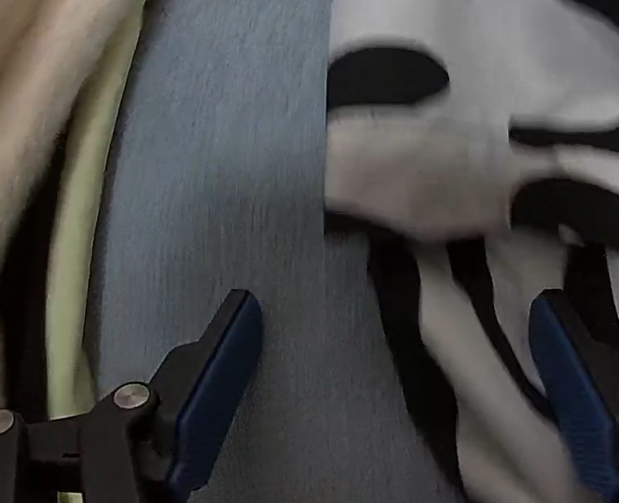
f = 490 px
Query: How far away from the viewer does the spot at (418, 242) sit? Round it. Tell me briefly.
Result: Looks like 10cm.
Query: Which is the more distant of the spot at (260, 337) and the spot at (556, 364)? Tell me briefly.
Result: I'd go with the spot at (260, 337).
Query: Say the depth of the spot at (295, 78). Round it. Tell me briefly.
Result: It's 12cm away.
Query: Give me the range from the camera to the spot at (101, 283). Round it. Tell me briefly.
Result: The spot at (101, 283) sits about 12cm away.
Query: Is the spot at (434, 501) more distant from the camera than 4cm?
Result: yes
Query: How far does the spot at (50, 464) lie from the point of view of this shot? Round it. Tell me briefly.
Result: Approximately 7cm.
